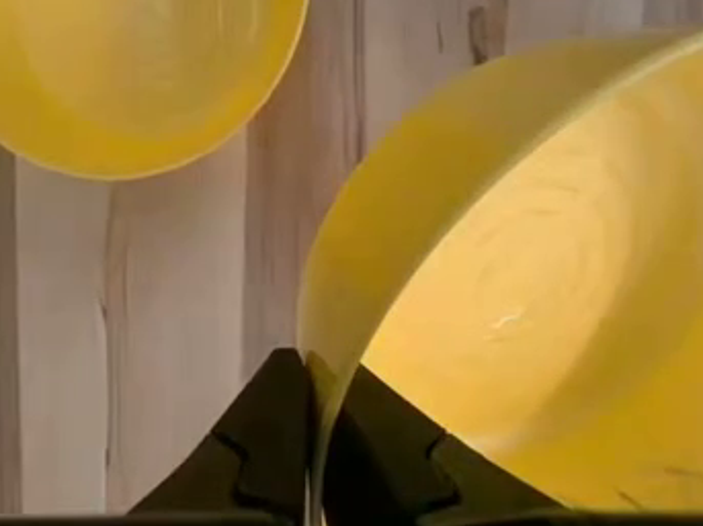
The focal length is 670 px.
camera proximity pixel (285,342) vs pixel (335,342):
Pixel (335,342).
pixel (396,447) to pixel (228,467) straight line:
18mm.
distance camera to pixel (228,467):
65mm.
pixel (9,447) depth from viewpoint:
249mm.
